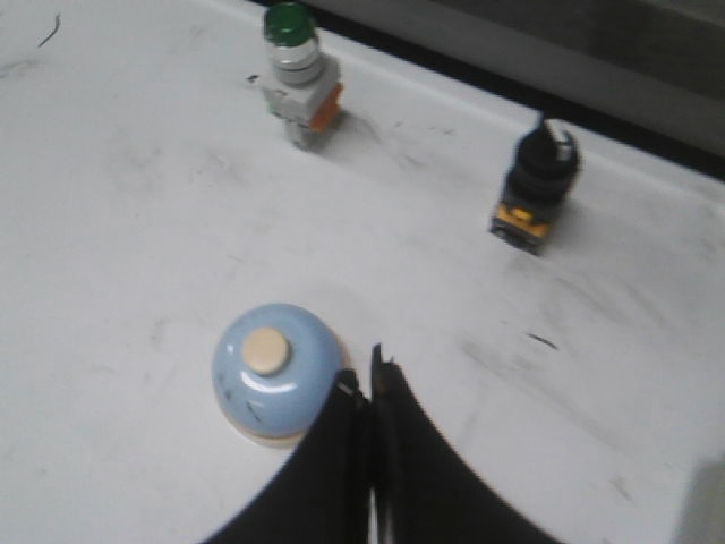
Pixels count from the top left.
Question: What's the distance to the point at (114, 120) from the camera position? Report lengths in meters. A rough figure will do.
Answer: Close to 0.35 meters.

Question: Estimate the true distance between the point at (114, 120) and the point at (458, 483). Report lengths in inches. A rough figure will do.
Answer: Roughly 14 inches.

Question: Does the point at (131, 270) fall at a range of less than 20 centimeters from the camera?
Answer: nope

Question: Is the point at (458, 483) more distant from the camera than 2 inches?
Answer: yep

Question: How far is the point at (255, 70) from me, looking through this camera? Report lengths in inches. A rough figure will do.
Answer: Somewhere near 14 inches.

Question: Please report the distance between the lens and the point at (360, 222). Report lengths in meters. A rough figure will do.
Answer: Maybe 0.31 meters.

